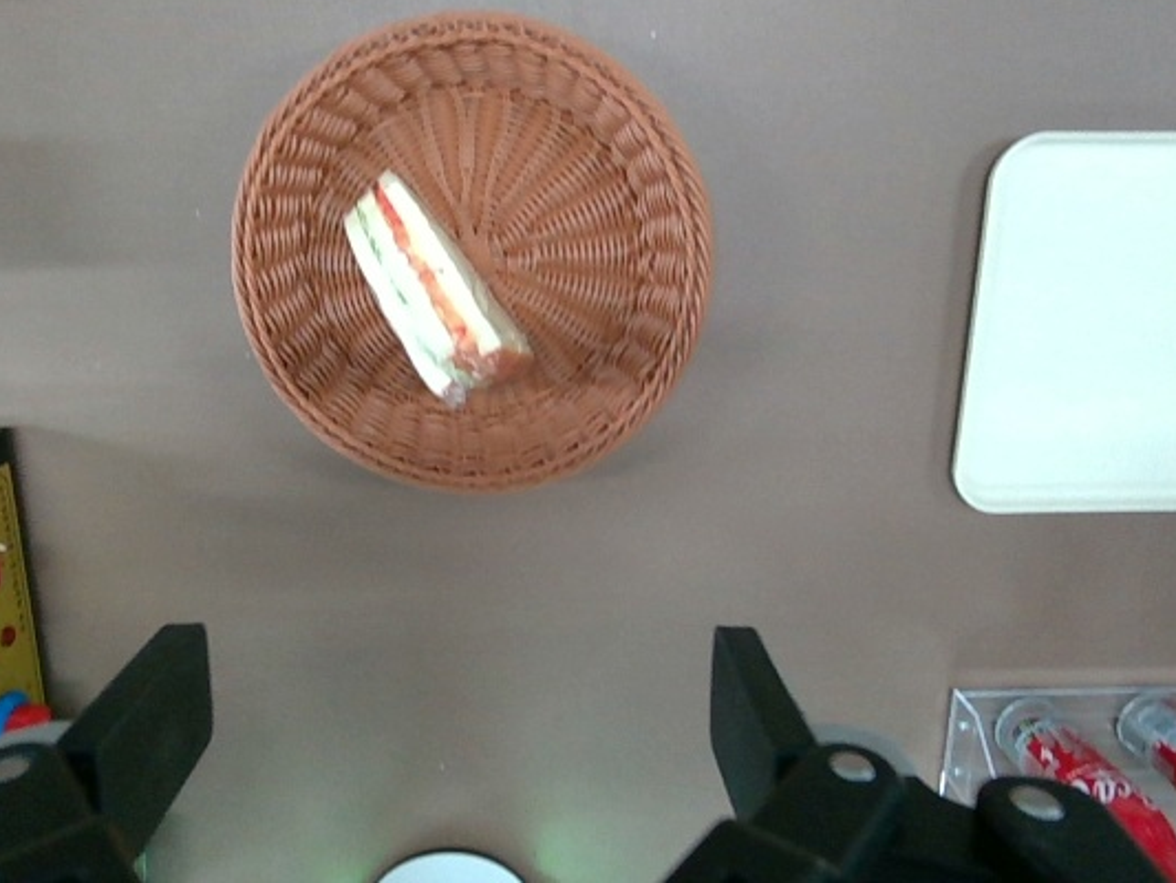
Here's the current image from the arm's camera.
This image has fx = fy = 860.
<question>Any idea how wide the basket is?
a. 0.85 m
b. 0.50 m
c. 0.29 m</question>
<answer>c</answer>
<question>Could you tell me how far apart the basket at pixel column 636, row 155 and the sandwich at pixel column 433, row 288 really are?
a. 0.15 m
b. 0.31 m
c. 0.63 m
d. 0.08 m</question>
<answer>a</answer>
